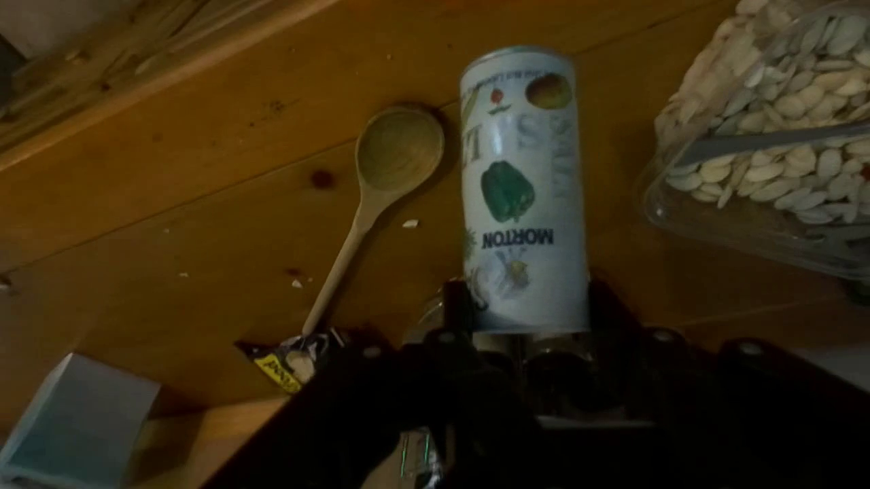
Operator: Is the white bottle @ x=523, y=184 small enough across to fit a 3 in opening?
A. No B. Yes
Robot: B.
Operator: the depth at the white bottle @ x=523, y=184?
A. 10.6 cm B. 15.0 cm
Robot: B.
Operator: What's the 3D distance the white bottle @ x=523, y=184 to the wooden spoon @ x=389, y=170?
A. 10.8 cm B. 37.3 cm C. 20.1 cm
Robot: C.
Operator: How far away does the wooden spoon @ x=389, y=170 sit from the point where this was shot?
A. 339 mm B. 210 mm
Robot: A.
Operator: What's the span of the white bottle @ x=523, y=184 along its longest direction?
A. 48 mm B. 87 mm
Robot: B.
